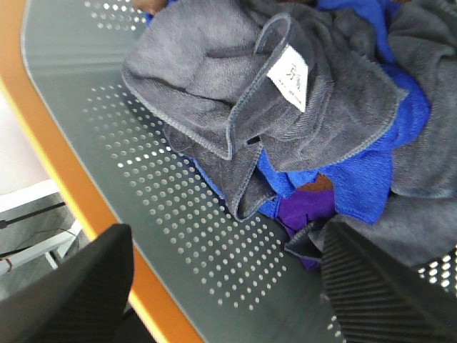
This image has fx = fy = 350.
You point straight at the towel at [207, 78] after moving 12 millimeters to the left and 32 millimeters up.
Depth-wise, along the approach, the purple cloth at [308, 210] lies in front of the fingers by 201 millimeters.
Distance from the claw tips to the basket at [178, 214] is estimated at 201 millimeters.
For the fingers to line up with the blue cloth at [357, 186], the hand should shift 103 millimeters to the right.
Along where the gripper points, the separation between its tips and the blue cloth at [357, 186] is 144 millimeters.
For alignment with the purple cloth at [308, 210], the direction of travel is right.
